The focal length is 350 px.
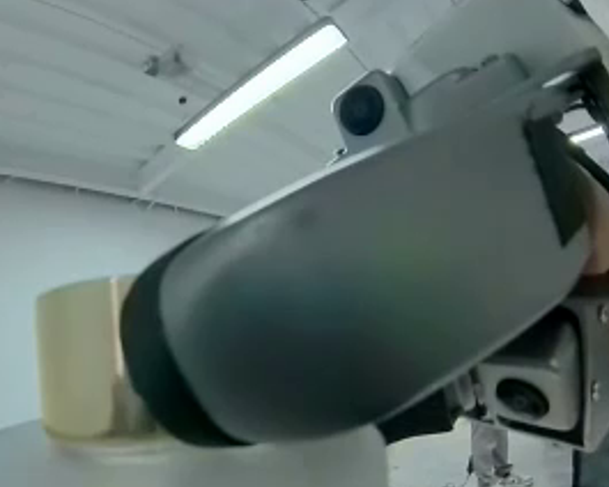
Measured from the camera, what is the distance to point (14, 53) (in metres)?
1.483

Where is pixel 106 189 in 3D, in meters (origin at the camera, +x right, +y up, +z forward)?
(-1.631, 0.531, 2.657)

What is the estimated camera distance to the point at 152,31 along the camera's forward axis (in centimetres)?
185.7

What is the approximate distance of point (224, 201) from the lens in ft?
12.929

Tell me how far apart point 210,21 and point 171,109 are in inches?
29.64

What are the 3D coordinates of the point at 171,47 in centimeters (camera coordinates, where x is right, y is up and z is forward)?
(-73.6, 128.3, 201.7)

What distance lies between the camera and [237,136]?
3.077 m

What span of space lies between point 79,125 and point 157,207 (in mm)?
1195

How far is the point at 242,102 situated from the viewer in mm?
2129

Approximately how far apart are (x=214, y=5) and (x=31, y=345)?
253.6 cm

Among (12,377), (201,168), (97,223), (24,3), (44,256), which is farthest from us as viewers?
(201,168)

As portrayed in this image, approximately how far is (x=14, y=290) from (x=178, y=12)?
214.2 cm

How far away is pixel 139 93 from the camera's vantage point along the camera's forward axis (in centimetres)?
221.8

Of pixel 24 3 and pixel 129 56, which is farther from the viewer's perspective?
pixel 129 56

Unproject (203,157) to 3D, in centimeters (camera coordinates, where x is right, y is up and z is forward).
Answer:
(-88.6, 82.3, 315.5)

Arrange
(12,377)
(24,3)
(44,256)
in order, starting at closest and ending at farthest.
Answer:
(24,3) < (12,377) < (44,256)

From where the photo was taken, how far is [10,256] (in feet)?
6.163

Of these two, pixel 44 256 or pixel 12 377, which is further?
pixel 44 256

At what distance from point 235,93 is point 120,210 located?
1.594 metres

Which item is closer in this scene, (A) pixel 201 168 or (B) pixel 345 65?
(B) pixel 345 65

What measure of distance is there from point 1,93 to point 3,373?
1.931 m

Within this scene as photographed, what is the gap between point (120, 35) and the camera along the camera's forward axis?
1.780 m

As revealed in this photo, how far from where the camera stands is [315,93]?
9.620 feet
